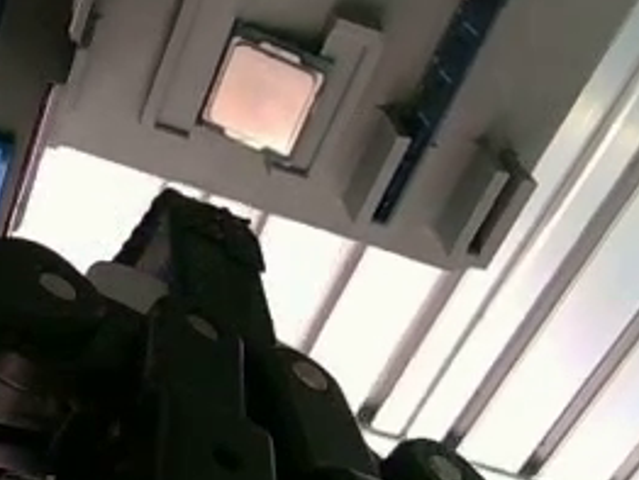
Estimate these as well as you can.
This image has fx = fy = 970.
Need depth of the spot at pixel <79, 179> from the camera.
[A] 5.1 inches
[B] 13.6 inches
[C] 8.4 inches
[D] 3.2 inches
B

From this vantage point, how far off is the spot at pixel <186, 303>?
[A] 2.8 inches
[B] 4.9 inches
B

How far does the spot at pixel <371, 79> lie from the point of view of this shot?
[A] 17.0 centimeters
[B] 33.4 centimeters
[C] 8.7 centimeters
B

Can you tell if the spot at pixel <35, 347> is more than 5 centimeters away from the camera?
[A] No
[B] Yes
B

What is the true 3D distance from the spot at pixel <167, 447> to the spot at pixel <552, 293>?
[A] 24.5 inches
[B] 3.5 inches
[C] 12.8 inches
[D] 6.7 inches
C

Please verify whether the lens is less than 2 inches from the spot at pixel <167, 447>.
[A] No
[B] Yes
A

